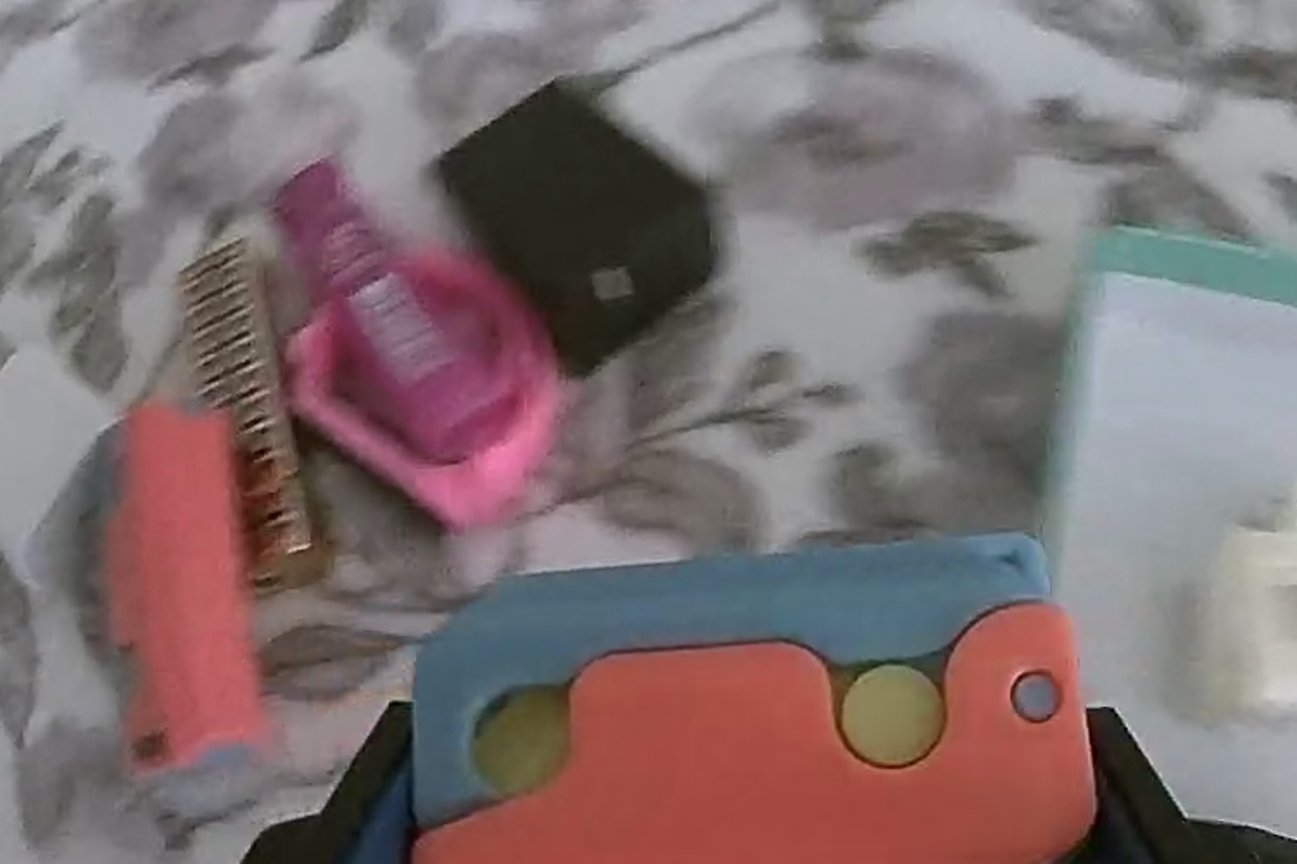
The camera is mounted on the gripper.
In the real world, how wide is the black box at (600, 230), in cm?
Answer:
3.9 cm
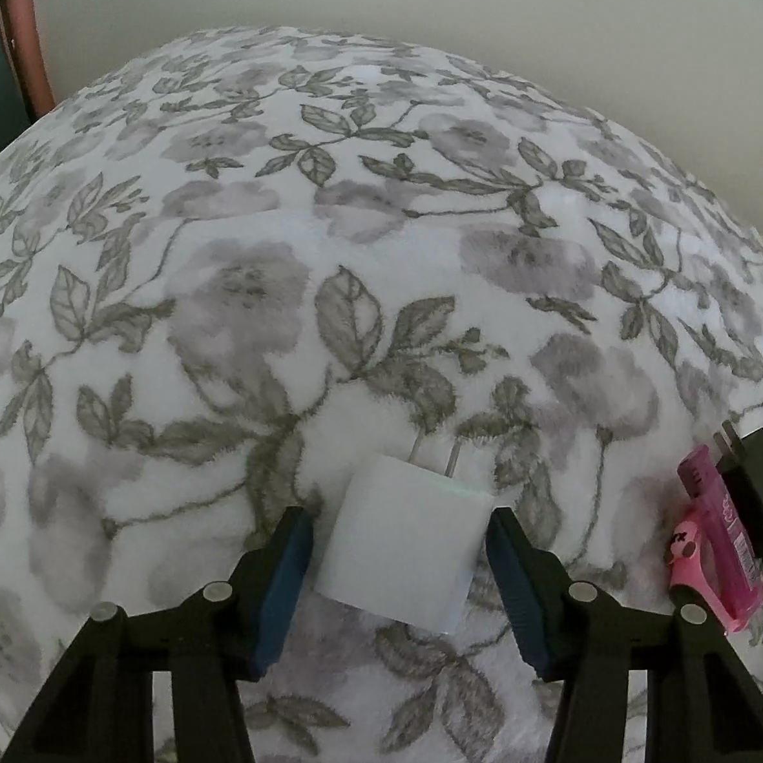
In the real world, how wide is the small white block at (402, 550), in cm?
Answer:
4.1 cm
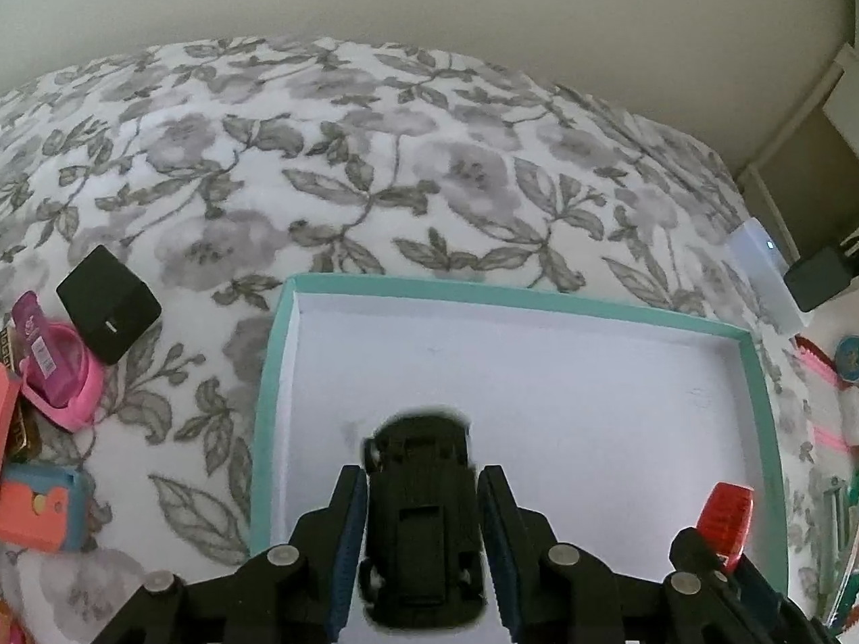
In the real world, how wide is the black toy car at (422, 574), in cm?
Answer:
2.9 cm
